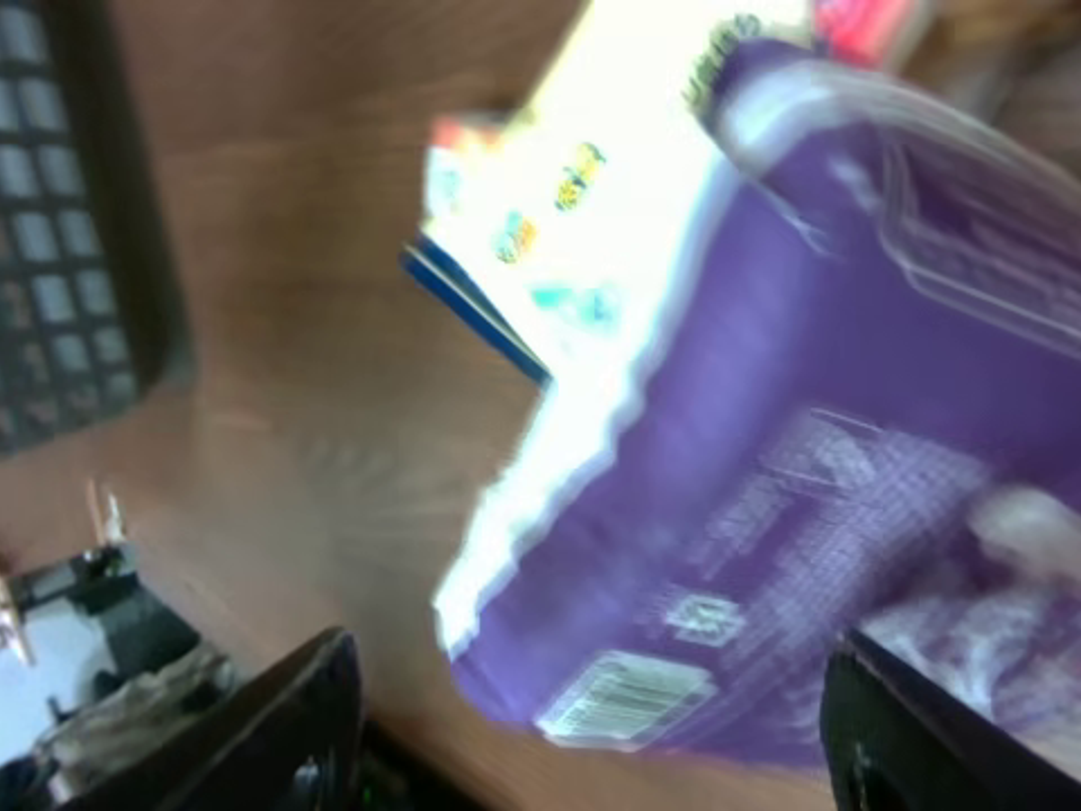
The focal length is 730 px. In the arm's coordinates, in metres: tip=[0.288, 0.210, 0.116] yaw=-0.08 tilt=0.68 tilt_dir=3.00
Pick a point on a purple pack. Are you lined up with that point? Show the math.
Purple pack: pixel (942, 431)
Where the gripper would land if lowered straight down: (647, 618)
Offset right in the picture ≈ 0.029 m
Offset up in the picture ≈ 0.033 m
Picture right, in the arm's axes = (cos(yaw), sin(yaw)) = (cos(-0.08), sin(-0.08)) = (0.997, -0.080)
Picture up, in the arm's axes = (-sin(yaw), cos(yaw)) = (0.080, 0.997)
Move = offset right × picture right + offset up × picture up = 0.029 × (0.997, -0.080) + 0.033 × (0.080, 0.997) = (0.032, 0.031) m
Target = tip + move = (0.288, 0.210) + (0.032, 0.031) = (0.320, 0.241) m
Distance to move = √(0.032² + 0.031²) = 0.045 m
Lined up (within 0.02 m)? 0.045 ≥ 0.02, so no
